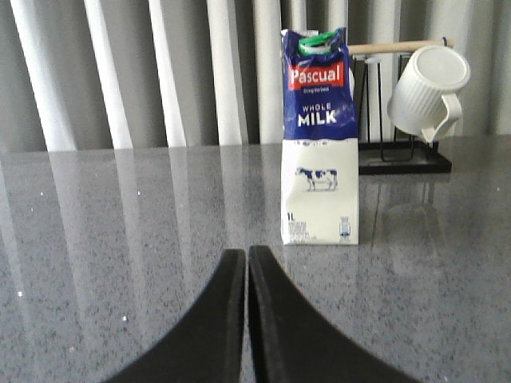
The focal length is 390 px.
Prompt: Edge to edge, how wide is the cup in cm?
Response: 8.2 centimetres

